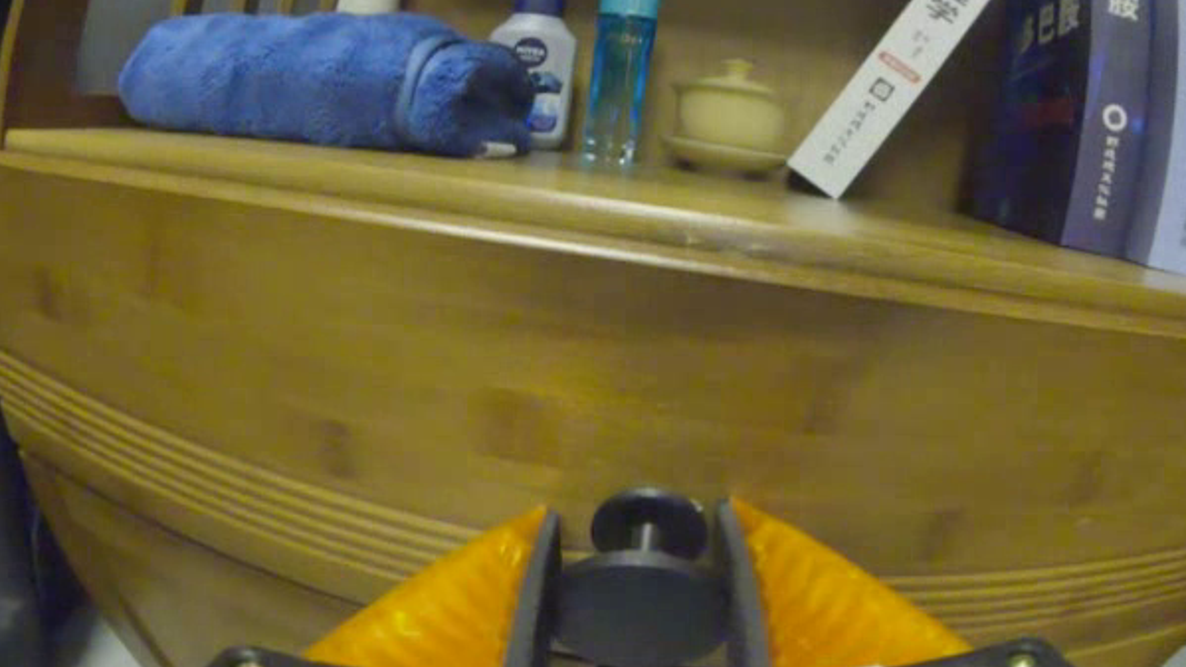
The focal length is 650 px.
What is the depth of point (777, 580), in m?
0.108
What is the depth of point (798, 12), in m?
0.450
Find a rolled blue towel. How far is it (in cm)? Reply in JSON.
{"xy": [319, 82], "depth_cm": 19.8}
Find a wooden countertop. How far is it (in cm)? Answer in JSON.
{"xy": [923, 250], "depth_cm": 14.2}
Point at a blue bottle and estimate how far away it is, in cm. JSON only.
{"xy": [620, 64], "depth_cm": 38.7}
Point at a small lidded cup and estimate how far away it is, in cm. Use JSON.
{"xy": [729, 113], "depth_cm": 36.6}
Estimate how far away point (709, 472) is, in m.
0.148
